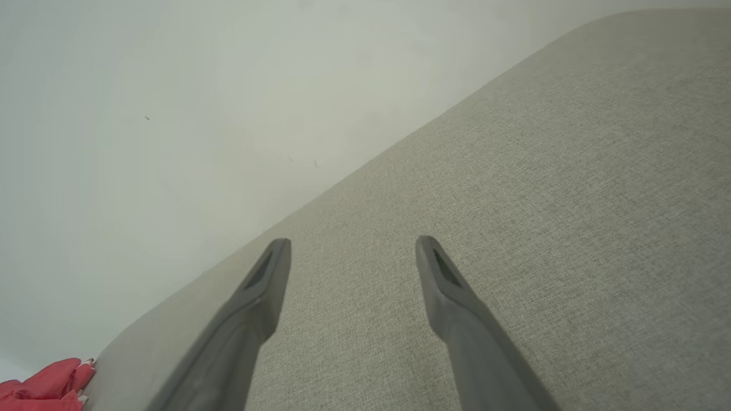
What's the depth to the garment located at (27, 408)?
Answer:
345 mm
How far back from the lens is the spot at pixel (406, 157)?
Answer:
389 mm
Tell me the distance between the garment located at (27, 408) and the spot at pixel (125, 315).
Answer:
488 mm
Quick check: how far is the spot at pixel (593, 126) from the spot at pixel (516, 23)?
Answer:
412 mm
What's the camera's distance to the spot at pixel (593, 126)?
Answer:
241 mm
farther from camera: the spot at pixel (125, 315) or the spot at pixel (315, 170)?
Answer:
The spot at pixel (125, 315)
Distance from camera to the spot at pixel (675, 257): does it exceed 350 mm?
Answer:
No
